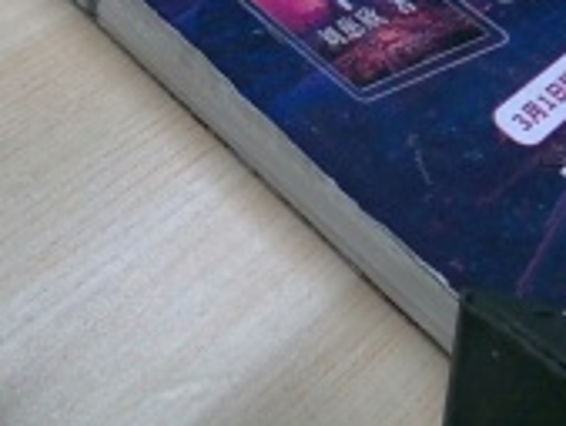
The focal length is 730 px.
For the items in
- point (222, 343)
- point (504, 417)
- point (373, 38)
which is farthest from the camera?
point (373, 38)

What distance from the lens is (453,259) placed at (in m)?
0.131

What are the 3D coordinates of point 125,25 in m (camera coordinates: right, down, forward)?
(-0.033, -0.039, 0.152)

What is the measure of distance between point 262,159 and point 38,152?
0.043m

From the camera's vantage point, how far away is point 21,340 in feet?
0.378

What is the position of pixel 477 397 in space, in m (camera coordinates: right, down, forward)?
(0.023, 0.023, 0.092)

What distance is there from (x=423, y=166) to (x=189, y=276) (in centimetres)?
4.8

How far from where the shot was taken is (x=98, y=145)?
0.140m

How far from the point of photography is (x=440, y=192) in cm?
13.9

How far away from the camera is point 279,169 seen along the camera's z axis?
14.3cm

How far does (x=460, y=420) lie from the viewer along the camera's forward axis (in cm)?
9.5

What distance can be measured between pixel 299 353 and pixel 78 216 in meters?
0.047

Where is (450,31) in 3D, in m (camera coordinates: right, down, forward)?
(0.034, -0.037, 0.165)

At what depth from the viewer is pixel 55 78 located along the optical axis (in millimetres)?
146

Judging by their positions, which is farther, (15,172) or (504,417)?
(15,172)

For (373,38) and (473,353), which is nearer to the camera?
(473,353)

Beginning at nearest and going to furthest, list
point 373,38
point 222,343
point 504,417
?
point 504,417, point 222,343, point 373,38

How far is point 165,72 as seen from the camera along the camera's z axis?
5.91 inches

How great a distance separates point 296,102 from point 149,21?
0.034 m

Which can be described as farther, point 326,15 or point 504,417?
point 326,15

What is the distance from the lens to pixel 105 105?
146mm

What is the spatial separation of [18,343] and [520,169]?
9.8cm

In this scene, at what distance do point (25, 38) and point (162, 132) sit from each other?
36 millimetres
